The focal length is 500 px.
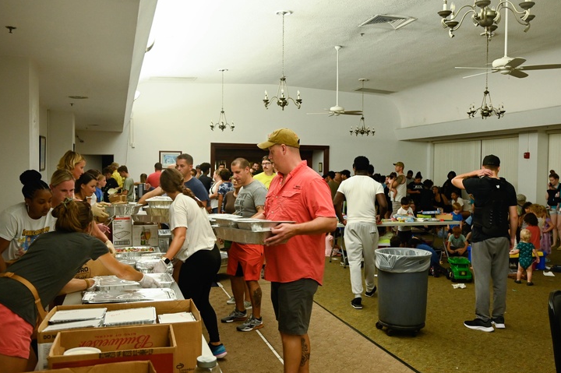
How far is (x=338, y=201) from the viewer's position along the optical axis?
5934 mm

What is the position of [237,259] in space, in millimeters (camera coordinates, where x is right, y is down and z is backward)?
(-398, 675, -4587)

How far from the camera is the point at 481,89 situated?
506 inches

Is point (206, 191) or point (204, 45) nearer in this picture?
point (206, 191)

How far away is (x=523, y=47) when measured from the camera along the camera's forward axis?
34.1 feet

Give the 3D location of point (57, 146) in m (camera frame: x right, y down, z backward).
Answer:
(-4.42, -0.79, -9.91)

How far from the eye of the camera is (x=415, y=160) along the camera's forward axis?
16974mm

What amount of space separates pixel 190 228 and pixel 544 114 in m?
10.2

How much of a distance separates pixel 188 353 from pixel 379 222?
4.48m

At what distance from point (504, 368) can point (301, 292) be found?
2.06 m

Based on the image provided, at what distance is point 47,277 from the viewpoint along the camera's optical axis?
2171 millimetres

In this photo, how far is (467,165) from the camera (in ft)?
49.4

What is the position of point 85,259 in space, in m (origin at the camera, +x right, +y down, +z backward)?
(-0.89, 0.34, -2.29)

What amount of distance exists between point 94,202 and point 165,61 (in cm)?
723

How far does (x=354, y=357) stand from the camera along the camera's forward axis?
4.03m

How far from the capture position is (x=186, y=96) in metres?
14.6

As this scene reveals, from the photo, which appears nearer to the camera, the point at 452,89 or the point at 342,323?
the point at 342,323

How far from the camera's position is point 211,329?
379 cm

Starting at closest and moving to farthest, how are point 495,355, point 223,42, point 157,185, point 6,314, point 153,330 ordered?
point 153,330, point 6,314, point 495,355, point 157,185, point 223,42

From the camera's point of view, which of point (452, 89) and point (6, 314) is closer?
point (6, 314)

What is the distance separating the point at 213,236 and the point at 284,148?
3.63ft

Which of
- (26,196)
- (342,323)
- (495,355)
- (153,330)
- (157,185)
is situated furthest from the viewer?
(157,185)

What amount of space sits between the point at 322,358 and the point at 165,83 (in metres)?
11.8
